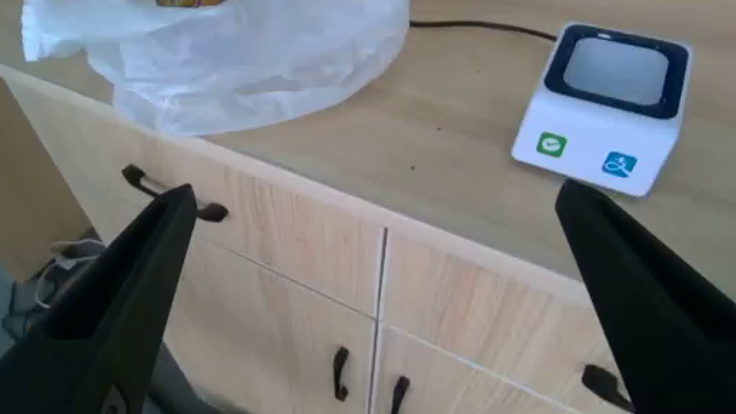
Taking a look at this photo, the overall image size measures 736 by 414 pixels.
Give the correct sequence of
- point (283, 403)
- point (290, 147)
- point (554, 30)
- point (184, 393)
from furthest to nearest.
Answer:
point (184, 393) → point (283, 403) → point (554, 30) → point (290, 147)

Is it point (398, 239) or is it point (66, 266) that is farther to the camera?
point (66, 266)

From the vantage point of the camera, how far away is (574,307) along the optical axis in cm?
27.6

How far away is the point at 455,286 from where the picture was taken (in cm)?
31.3

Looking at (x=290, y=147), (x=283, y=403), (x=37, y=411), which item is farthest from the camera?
(x=283, y=403)

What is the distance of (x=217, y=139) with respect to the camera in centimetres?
34.5

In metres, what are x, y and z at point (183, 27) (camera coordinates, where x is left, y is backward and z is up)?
(0.123, -0.304, 0.118)

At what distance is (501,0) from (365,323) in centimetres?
36.7

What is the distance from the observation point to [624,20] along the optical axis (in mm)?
477

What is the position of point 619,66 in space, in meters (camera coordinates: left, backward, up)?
(-0.162, -0.310, 0.091)

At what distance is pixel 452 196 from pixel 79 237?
151.0 cm

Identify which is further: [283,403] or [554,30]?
[283,403]

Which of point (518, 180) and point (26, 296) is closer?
point (518, 180)

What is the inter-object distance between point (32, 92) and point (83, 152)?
70 millimetres

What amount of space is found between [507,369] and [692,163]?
198 millimetres

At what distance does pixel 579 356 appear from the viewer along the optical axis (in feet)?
0.99

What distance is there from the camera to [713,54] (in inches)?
17.07

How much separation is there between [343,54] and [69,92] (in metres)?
0.24

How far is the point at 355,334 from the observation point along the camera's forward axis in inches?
17.54

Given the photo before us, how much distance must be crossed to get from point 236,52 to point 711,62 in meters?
0.41

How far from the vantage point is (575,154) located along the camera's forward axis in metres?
0.30

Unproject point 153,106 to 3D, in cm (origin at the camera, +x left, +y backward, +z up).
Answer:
(16.2, -34.5, 7.6)

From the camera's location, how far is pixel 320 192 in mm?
319
